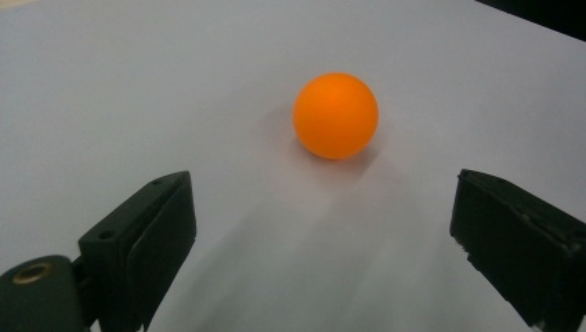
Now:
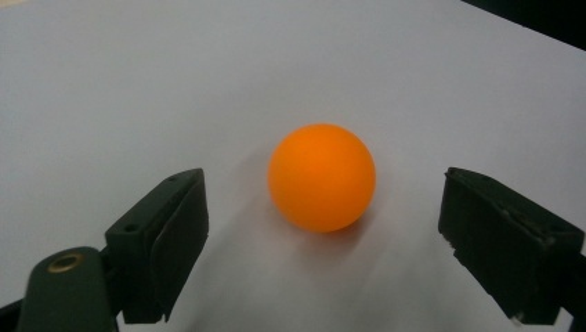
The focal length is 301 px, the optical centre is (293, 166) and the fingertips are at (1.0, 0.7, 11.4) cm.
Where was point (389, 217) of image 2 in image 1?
[389, 155]
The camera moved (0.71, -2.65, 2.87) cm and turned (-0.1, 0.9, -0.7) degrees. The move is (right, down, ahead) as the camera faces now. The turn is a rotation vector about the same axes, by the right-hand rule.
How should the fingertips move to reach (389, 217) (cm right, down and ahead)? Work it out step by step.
Match in image 1: (389, 155)
Lens distortion: small
Without the rotation = (389, 155) rotated by (0.1, -0.9, 0.7) degrees = (384, 156)
Disparity in y = 156 - 217 = -61 px
Pixels from centre = 156 - 166 = -10 px
Depth = (focal length * move down - pixels from centre * move ahead) / disparity = (301 * (-2.65) - (-10) * 2.87) / (-61) = (-797.65 - (-28.7)) / (-61) = -768.95 / (-61) = 12.6 cm
Right of the camera = (x - centre x) * depth / focal length = (389 - 293) * 12.6 / 301 = 4.0 cm
Down from the camera = (y - centre y) * depth / focal length = (217 - 166) * 12.6 / 301 = 2.1 cm
From the fingertips = (right, down, depth) - fingertips = (4.0, 2.1, 12.6) - (1.0, 0.7, 11.4) = (3.0, 1.4, 1.2) cm
Would the fingertips close on that exact spot? maybe
